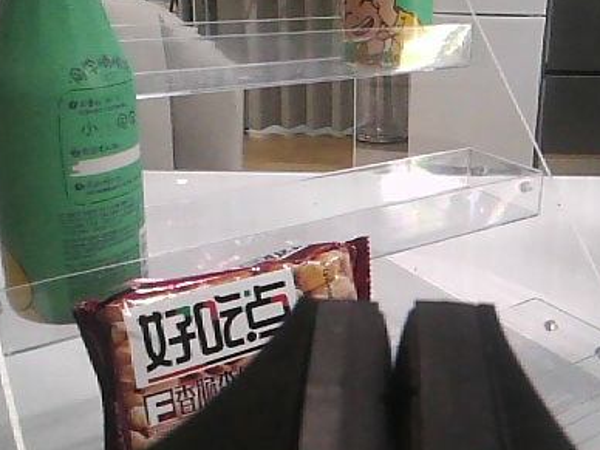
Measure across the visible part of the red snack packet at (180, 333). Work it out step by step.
True size ≈ 12.4 cm
Edge pixels: (99, 384), (328, 243)
Size in pixels = √((328 - 99)² + (384 - 243)²) = 269 px
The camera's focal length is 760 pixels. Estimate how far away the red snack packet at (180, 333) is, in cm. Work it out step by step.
Distance from the camera = focal length × true size / size in pixels = 760 × 12.4 / 269 = 35.0 cm
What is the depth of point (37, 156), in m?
0.331
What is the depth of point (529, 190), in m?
0.529
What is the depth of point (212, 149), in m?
1.807
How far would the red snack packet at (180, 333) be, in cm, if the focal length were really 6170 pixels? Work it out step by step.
Distance from the camera = focal length × true size / size in pixels = 6170 × 12.4 / 269 = 284.4 cm
